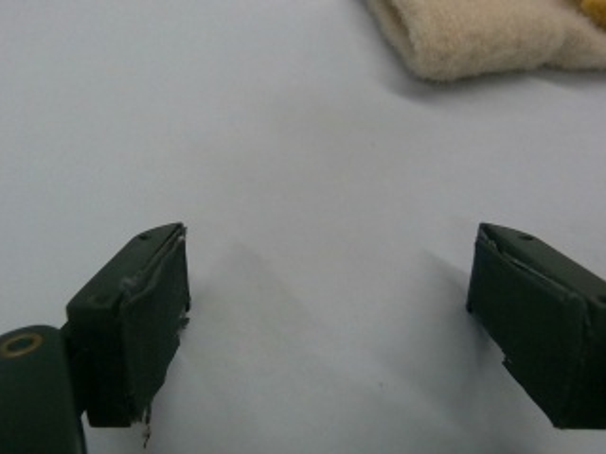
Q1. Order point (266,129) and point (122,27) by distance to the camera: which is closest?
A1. point (266,129)

